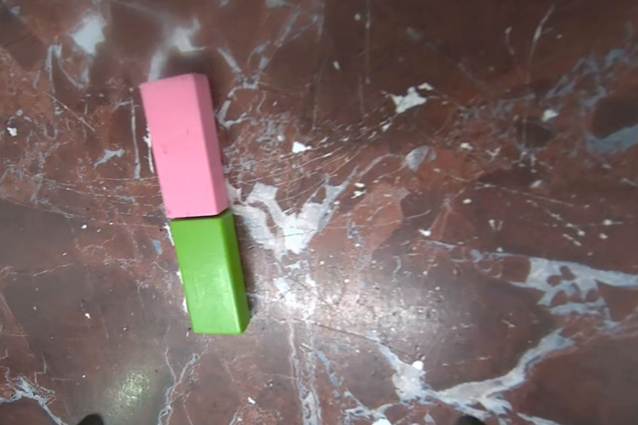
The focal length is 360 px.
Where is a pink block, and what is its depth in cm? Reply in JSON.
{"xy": [177, 98], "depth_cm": 16.3}
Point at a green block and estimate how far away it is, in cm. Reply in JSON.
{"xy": [205, 236], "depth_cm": 17.9}
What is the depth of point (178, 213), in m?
0.179
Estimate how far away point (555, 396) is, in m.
0.168
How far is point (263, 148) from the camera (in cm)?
17.4
